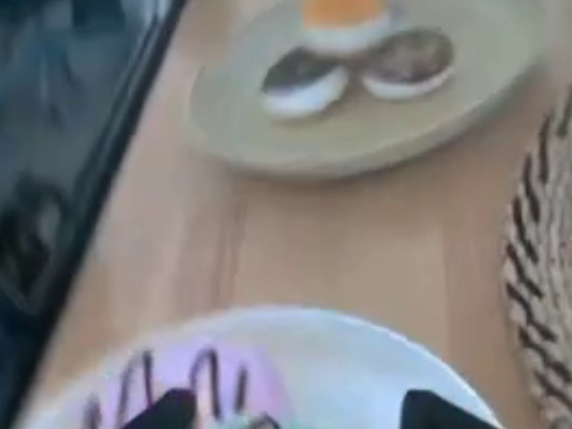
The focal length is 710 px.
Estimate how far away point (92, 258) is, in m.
0.376
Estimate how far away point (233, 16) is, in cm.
52.8
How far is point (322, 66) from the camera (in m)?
0.379
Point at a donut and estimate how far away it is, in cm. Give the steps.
Location: (409, 66)
Opposite edges: (359, 64), (453, 64)
Span in the image = 453 - 359 = 94 px
Physical span: about 4.6 cm
Depth = focal length * physical span / span in the image = 710 * 4.6 / 94 = 34.7 cm
